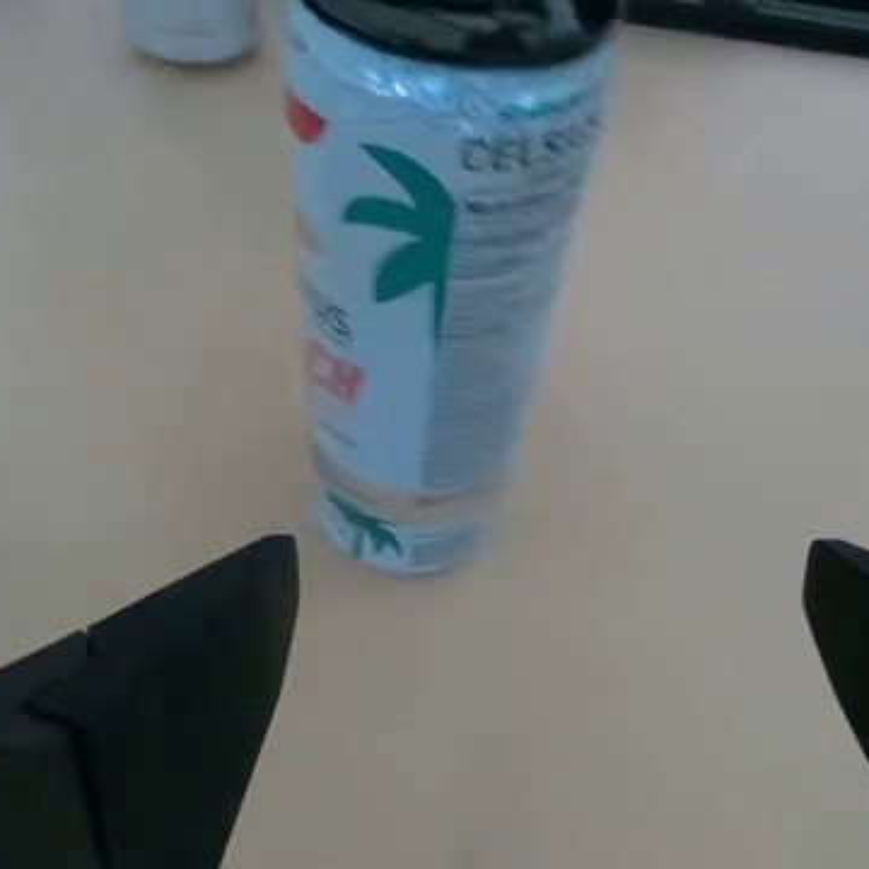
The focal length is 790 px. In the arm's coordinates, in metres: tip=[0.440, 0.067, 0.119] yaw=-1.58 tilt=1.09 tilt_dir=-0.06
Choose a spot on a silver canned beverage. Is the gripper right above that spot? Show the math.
Silver canned beverage: pixel (442, 88)
Going straight down, the gripper lands at: (479, 804)
Gap right in the picture ≈ -0.022 m
Gap up in the picture ≈ 0.057 m
Picture right, in the arm's axes = (cos(yaw), sin(yaw)) = (cos(-1.58), sin(-1.58)) = (-0.009, -1.000)
Picture up, in the arm's axes = (-sin(yaw), cos(yaw)) = (1.000, -0.009)
Move = gap right · picture right + gap up · picture up = -0.022 · (-0.009, -1.000) + 0.057 · (1.000, -0.009) = (0.057, 0.021) m
Target = tip + move = (0.440, 0.067) + (0.057, 0.021) = (0.497, 0.088) m
Length of the move = √(0.057² + 0.021²) = 0.061 m
Lined up (within 0.02 m)? 0.061 ≥ 0.02, so no
